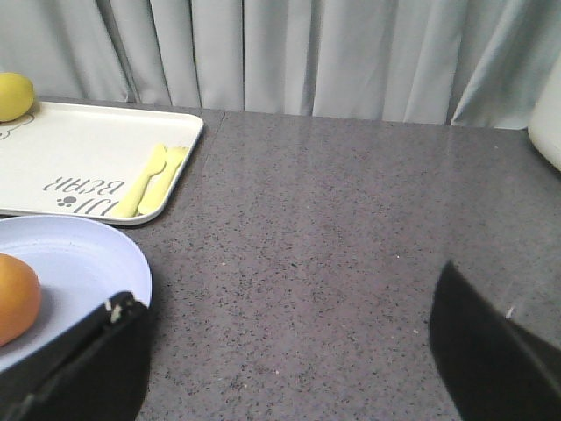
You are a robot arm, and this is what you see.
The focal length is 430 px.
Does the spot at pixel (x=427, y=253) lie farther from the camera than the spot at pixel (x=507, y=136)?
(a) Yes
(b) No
b
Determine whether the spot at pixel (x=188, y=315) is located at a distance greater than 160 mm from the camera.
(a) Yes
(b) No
a
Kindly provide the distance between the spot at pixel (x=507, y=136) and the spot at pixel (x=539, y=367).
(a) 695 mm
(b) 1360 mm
a
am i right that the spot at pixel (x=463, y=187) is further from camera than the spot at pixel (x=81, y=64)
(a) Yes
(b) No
b
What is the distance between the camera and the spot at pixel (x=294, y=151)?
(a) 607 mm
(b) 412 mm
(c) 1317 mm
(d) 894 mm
a
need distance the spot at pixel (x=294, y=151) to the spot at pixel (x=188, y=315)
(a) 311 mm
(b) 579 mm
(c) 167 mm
a
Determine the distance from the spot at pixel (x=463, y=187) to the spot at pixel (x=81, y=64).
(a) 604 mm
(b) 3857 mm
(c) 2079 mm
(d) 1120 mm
a
